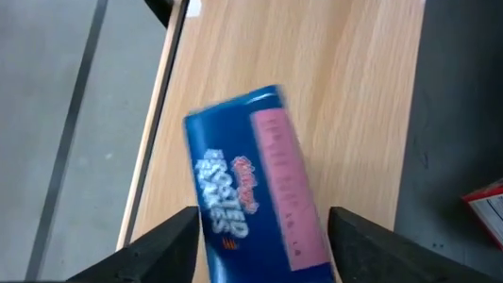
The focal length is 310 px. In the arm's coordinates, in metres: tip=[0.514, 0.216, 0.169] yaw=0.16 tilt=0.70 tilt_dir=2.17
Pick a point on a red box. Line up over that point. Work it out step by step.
Red box: pixel (501, 202)
Spot straight below the gripper: (265, 219)
Error right in the image ≈ 0.111 m
Error up in the image ≈ 0.015 m
Image right, in the arm's axes = (cos(yaw), sin(yaw)) = (cos(0.16), sin(0.16)) = (0.987, 0.159)
Image up, in the arm's axes = (-sin(yaw), cos(yaw)) = (-0.159, 0.987)
Move = error right × image right + error up × image up = 0.111 × (0.987, 0.159) + 0.015 × (-0.159, 0.987) = (0.107, 0.032) m
New position = tip + move = (0.514, 0.216) + (0.107, 0.032) = (0.621, 0.248) m
Distance to move = √(0.107² + 0.032²) = 0.112 m
Lined up already (within 0.02 m)? 0.112 ≥ 0.02, so no
